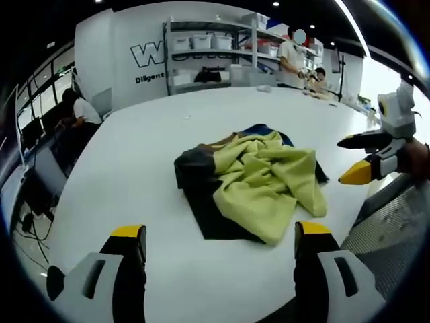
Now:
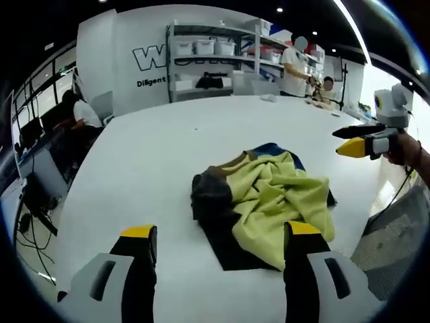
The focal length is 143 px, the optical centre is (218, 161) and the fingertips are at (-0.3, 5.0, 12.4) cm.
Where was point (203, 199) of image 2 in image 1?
[187, 169]
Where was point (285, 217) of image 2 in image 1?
[270, 188]
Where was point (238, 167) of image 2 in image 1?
[226, 144]
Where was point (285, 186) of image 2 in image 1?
[272, 160]
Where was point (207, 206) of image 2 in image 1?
[191, 176]
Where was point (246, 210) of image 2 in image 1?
[228, 179]
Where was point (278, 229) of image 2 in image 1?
[262, 199]
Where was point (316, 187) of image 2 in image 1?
[301, 158]
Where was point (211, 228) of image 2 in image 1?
[194, 196]
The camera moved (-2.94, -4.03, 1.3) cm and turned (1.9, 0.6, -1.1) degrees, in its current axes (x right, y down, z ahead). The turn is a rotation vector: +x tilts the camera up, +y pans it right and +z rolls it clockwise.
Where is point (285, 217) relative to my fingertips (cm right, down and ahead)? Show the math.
Same point in image 1: (270, 188)
Lens distortion: too large to triangulate
Estimated depth ≈ 21.0 cm
Right of the camera ≈ 11.3 cm
Down from the camera ≈ 9.5 cm
From the fingertips = (right, down, depth) − fingertips = (11.3, 9.5, 21.0) − (-0.3, 5.0, 12.4) = (11.6, 4.5, 8.6) cm
Would closing now pinch that exact spot? no
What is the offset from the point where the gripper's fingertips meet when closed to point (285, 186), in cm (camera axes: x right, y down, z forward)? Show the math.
Same point in image 1: (272, 160)
Lens distortion: too large to triangulate
Estimated depth ≈ 25.5 cm
Right of the camera ≈ 13.2 cm
Down from the camera ≈ 4.9 cm
From the fingertips = (right, down, depth) − fingertips = (13.2, 4.9, 25.5) − (-0.3, 5.0, 12.4) = (13.5, -0.1, 13.1) cm
Would closing now pinch that exact spot? no
